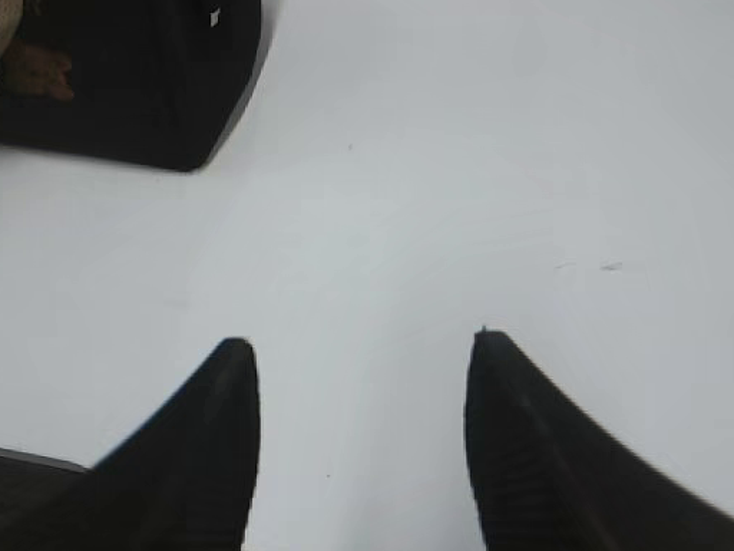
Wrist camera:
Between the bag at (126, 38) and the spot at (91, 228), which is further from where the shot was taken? The spot at (91, 228).
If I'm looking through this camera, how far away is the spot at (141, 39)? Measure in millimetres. 353 mm.
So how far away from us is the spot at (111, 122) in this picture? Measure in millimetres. 402 mm.
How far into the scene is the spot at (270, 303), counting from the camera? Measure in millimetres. 384 mm.
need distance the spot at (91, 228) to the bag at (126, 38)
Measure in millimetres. 115 mm.
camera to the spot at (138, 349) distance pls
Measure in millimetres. 370 mm.
